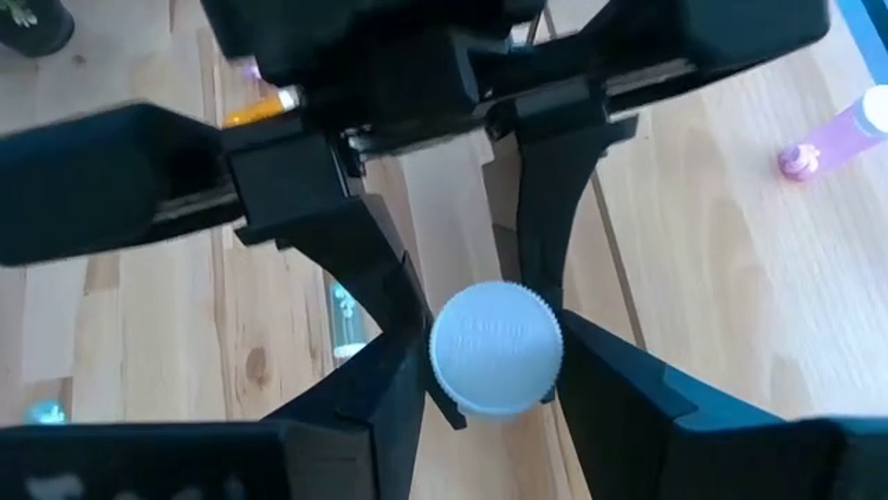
- Where's the pink bottle relative to you, gripper frame, all three ways?
- right: 19 cm, then up: 3 cm, then forward: 14 cm
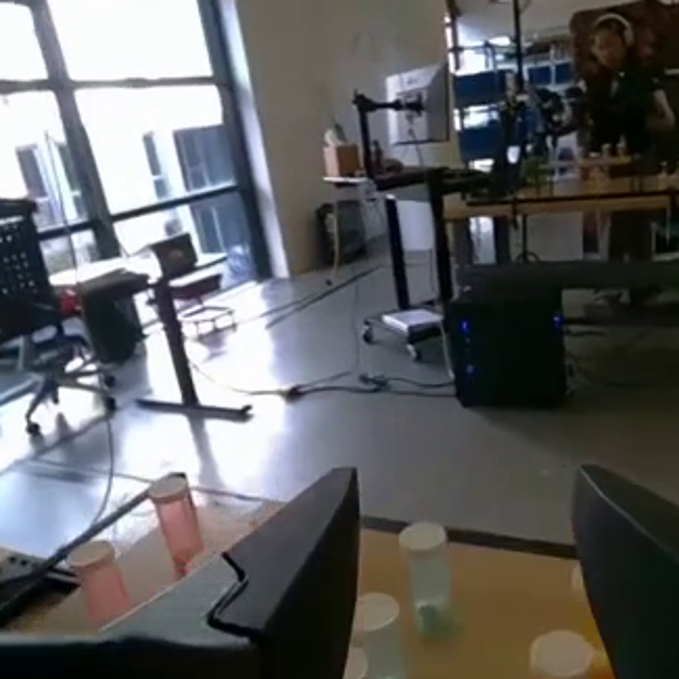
- Where's the pink bottle at pixel 170,492 relative to you, gripper frame, all three ways?
- left: 18 cm, then down: 19 cm, then forward: 32 cm
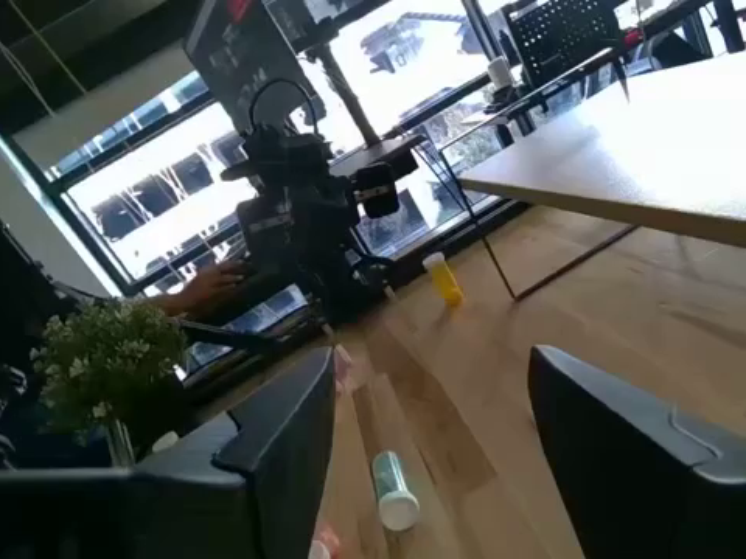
- Where's the white cap at pixel 398,503 relative to you, gripper frame, all three ways?
- left: 1 cm, then down: 20 cm, then forward: 16 cm
